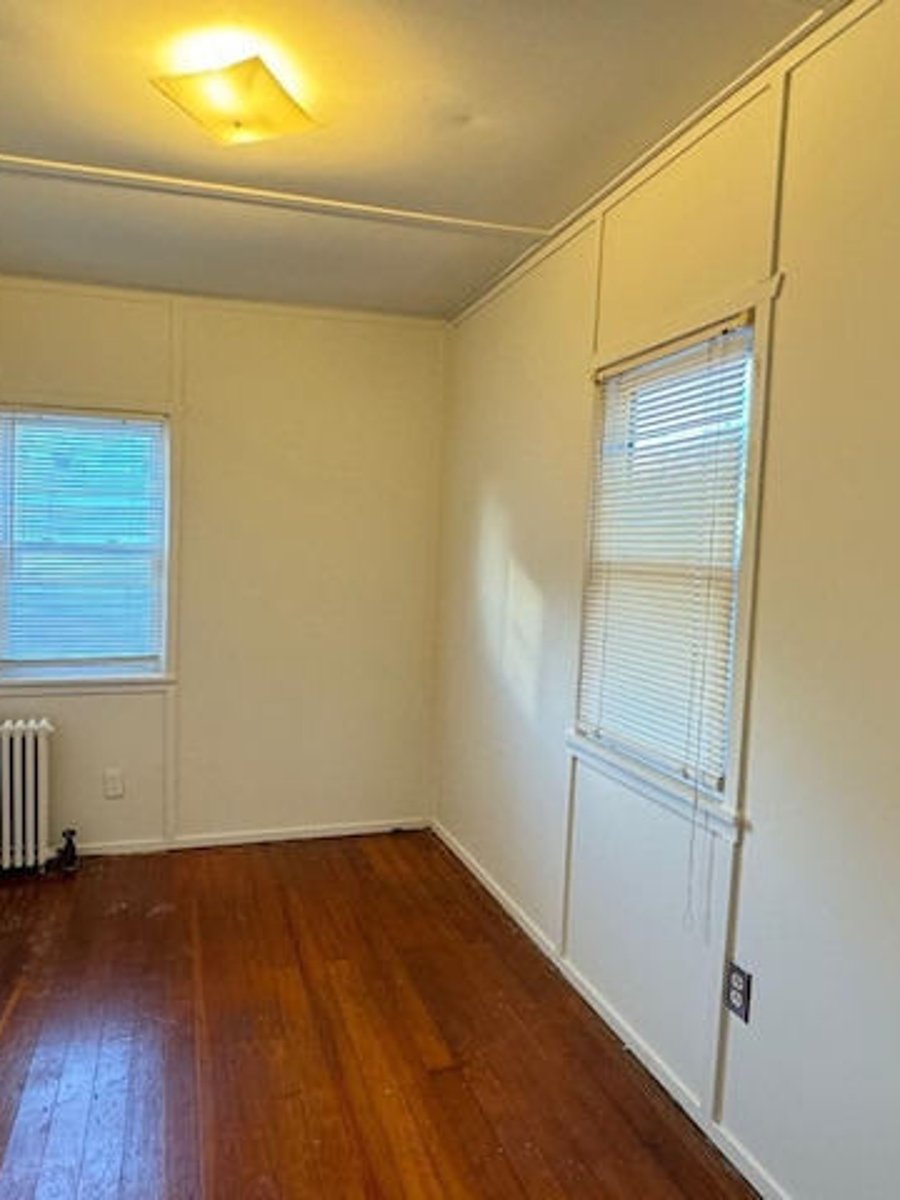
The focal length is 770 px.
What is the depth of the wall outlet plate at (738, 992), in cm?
189.6
